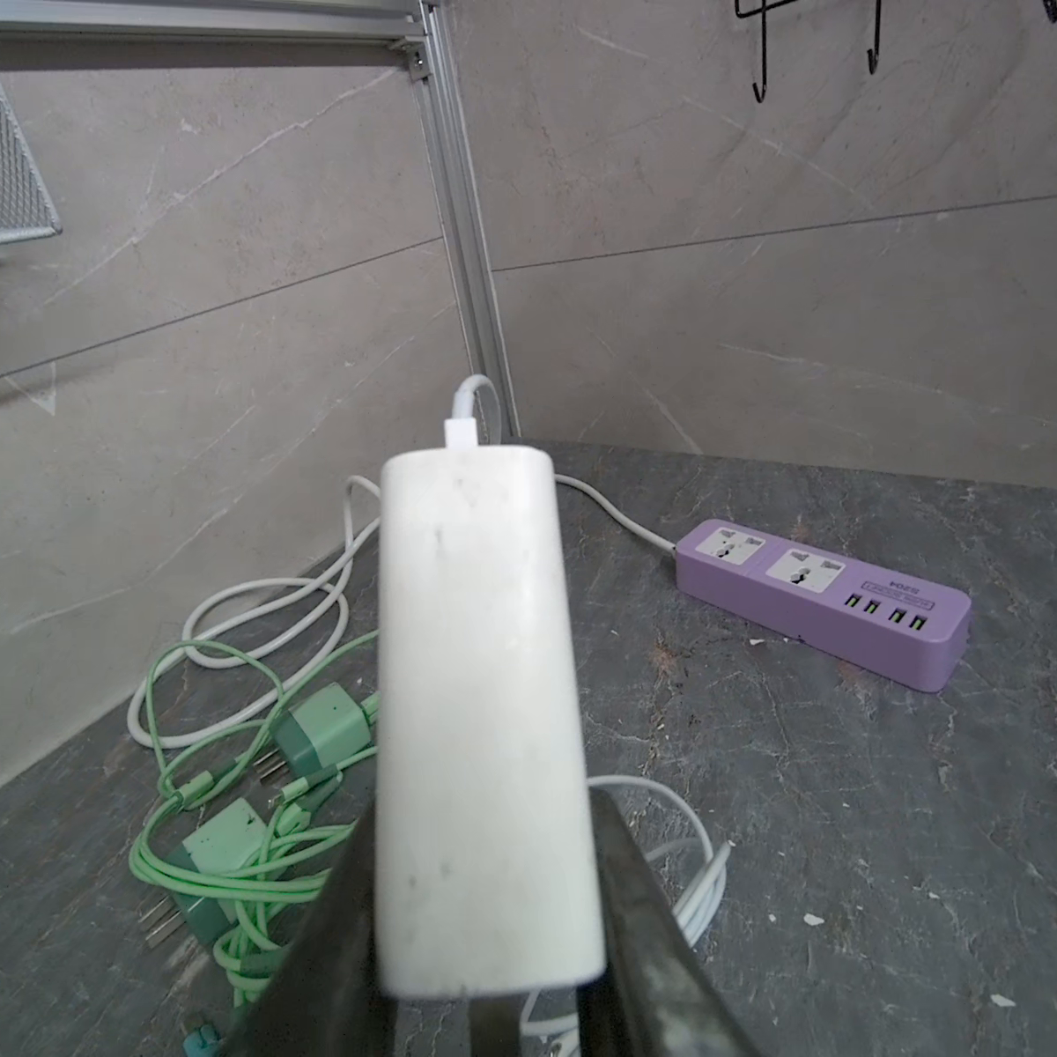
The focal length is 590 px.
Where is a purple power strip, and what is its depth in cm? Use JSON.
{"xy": [890, 622], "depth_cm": 31.0}
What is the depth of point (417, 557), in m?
0.08
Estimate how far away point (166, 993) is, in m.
0.26
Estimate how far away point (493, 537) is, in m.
0.08
